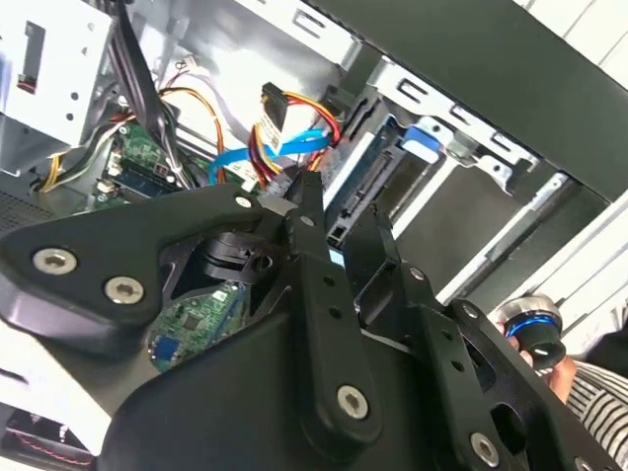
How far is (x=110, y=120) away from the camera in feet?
0.956

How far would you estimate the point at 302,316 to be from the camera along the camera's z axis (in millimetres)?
79

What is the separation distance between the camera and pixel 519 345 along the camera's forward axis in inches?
15.85

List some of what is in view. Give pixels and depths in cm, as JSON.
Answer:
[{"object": "striped sleeve", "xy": [595, 398], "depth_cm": 67.5}]

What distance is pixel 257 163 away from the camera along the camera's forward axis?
0.181 metres

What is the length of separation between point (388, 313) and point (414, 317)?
0.014m

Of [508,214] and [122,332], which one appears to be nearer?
[122,332]

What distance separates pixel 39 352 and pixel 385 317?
8.1cm

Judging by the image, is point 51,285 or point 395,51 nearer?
point 51,285

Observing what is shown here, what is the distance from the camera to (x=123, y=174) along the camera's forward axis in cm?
32.2

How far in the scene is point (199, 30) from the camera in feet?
0.958

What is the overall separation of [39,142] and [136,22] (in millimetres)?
95

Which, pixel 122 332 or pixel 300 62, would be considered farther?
pixel 300 62

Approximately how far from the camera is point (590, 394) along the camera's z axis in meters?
0.682

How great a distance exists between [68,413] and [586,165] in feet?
0.630

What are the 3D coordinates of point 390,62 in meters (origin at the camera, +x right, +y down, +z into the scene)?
(0.029, -0.066, 0.148)

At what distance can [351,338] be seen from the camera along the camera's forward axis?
0.250 ft

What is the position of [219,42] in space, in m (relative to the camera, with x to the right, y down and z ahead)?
(-0.072, -0.147, 0.297)
